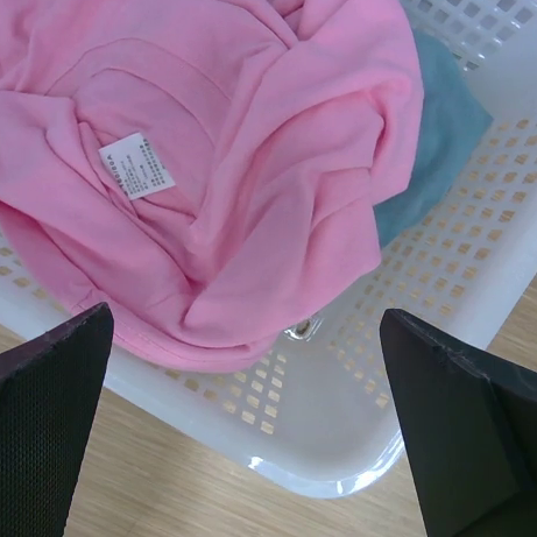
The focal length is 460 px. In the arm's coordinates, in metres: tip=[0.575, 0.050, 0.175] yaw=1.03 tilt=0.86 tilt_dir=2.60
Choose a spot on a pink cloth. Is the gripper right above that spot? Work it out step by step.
Pink cloth: pixel (276, 103)
Where the gripper would land: (251, 297)
Gap right in the image ≈ 0.012 m
Gap up in the image ≈ 0.091 m
Image right, in the arm's axes = (cos(yaw), sin(yaw)) = (cos(1.03), sin(1.03)) = (0.515, 0.857)
Image up, in the arm's axes = (-sin(yaw), cos(yaw)) = (-0.857, 0.515)
Move = gap right × image right + gap up × image up = 0.012 × (0.515, 0.857) + 0.091 × (-0.857, 0.515) = (-0.072, 0.057) m
Goal = tip + move = (0.575, 0.050) + (-0.072, 0.057) = (0.503, 0.107) m
Distance to move = √((-0.072)² + 0.057²) = 0.092 m
Lined up (within 0.02 m)? 0.092 ≥ 0.02, so no
